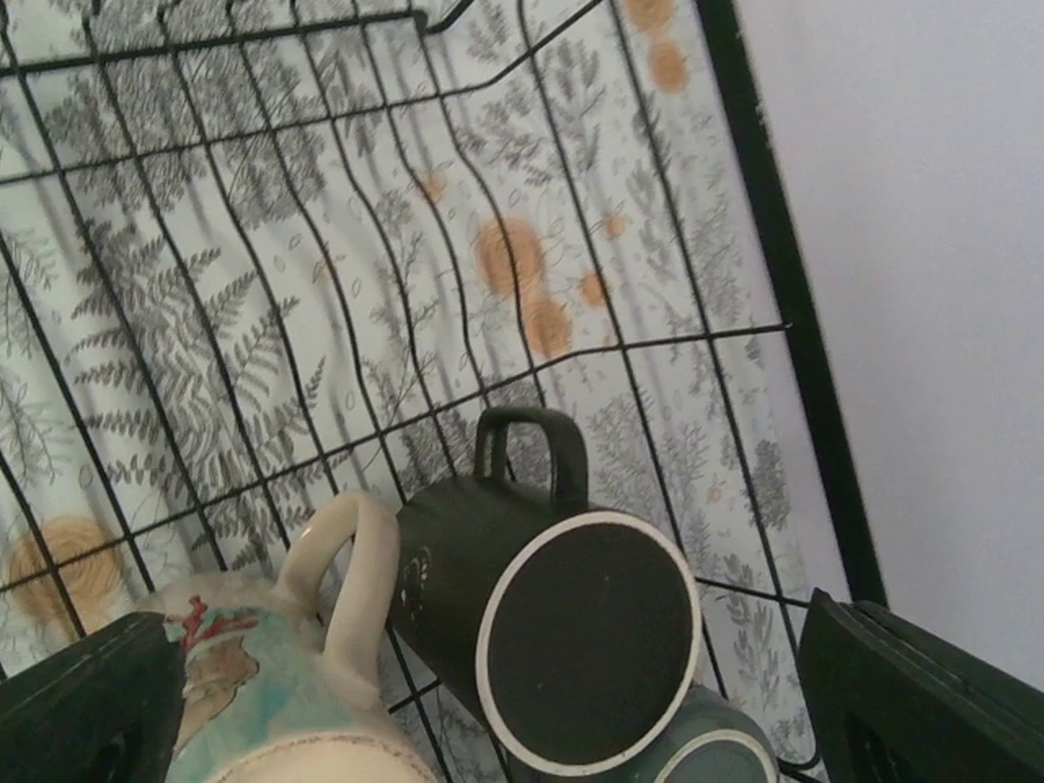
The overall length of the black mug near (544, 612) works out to 0.128 meters.
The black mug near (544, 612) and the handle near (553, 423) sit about 0.067 meters from each other.
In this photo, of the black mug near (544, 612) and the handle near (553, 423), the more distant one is the handle.
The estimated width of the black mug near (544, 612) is 0.081 meters.
